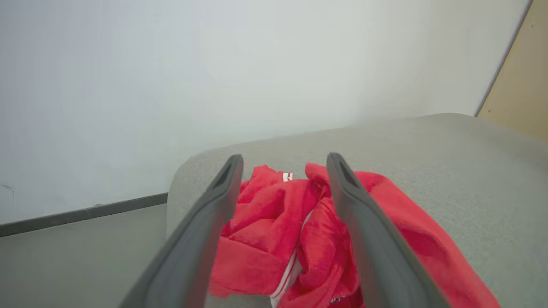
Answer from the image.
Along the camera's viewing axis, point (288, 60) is 711 mm out.
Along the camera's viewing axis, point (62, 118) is 580 mm out.
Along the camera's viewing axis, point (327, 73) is 781 mm out.
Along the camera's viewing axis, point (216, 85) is 683 mm out.
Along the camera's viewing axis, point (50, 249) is 678 mm out.
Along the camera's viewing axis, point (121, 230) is 766 mm out.
